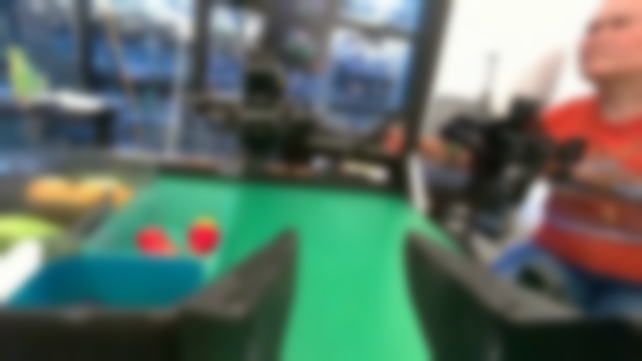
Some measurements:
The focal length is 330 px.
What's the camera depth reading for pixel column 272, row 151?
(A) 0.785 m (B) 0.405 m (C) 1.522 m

(A) 0.785 m

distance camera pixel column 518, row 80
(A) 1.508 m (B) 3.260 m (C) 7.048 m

(B) 3.260 m

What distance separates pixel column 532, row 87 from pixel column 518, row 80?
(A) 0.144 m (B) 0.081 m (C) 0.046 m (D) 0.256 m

(A) 0.144 m

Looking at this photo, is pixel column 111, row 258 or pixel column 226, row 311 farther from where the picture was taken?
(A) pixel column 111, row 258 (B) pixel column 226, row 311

(A) pixel column 111, row 258

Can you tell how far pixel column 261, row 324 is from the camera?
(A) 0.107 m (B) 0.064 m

(B) 0.064 m

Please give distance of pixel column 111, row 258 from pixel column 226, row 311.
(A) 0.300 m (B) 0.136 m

(A) 0.300 m

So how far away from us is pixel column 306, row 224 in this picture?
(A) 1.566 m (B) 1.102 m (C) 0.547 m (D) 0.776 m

(C) 0.547 m

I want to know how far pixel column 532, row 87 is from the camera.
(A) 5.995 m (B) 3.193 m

(B) 3.193 m

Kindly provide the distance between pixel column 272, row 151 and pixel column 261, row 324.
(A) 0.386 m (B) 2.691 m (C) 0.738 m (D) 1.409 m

(C) 0.738 m

